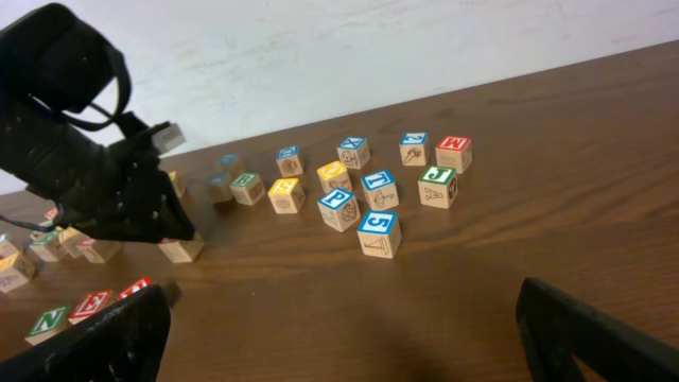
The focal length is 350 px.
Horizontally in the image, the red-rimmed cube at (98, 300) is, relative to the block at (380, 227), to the left.
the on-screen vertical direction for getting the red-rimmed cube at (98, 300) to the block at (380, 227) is up
